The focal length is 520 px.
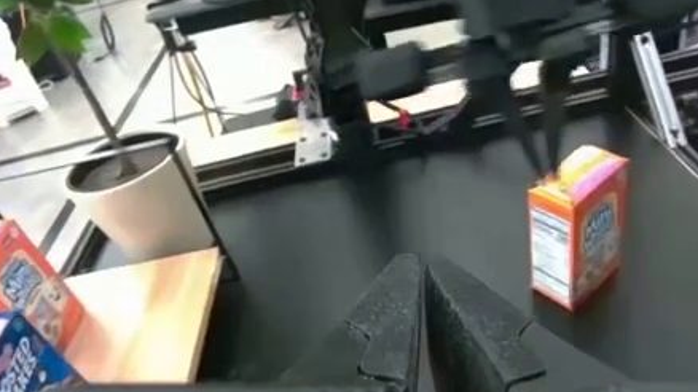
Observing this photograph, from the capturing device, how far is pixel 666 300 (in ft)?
1.381

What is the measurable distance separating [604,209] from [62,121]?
3.710 m

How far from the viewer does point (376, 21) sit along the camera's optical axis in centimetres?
99.4

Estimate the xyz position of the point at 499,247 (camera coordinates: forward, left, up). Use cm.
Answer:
(51.5, -15.2, -5.2)

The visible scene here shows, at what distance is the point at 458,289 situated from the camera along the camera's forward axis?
0.282ft

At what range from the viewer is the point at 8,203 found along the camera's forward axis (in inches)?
108.23

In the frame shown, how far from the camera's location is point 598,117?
2.117ft

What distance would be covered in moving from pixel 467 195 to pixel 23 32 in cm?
45.2

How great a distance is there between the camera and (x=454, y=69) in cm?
30.6

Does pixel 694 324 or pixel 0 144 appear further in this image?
pixel 0 144

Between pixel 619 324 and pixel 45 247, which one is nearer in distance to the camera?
pixel 619 324

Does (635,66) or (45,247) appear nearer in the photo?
(635,66)

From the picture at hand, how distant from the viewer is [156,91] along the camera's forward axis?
336.1 centimetres

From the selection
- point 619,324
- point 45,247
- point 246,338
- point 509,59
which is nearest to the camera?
point 509,59

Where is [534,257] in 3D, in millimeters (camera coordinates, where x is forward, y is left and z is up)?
(433, -159, -52)

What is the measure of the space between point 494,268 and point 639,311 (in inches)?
5.11

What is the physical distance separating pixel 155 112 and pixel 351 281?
9.473 feet

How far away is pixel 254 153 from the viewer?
2.468ft

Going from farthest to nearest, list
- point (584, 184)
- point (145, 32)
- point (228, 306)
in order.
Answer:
point (145, 32) > point (228, 306) > point (584, 184)

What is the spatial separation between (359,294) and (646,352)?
0.837 feet

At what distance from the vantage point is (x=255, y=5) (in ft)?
3.289

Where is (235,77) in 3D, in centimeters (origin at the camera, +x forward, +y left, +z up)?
(315.2, 68.5, 72.1)

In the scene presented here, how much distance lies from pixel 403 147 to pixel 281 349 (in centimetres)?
31.6
